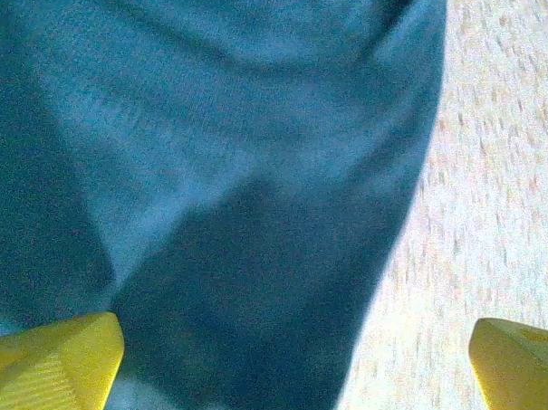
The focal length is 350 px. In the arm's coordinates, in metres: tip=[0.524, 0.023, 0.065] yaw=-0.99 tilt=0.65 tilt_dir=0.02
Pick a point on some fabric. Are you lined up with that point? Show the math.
Fabric: at (210, 247)
Spot straight below the gripper: (250, 300)
Offset right in the picture ≈ -0.015 m
Offset up in the picture ≈ 0.021 m
Picture right, in the arm's axes = (cos(yaw), sin(yaw)) = (cos(-0.99), sin(-0.99)) = (0.549, -0.836)
Picture up, in the arm's axes = (-sin(yaw), cos(yaw)) = (0.836, 0.549)
Move = offset right * picture right + offset up * picture up = -0.015 * (0.549, -0.836) + 0.021 * (0.836, 0.549) = (0.009, 0.024) m
New position = tip + move = (0.524, 0.023) + (0.009, 0.024) = (0.533, 0.047) m
Distance to move = sqrt(0.009^2 + 0.024^2) = 0.026 m
Lined up (within 0.02 m)? 0.026 >= 0.02, so no
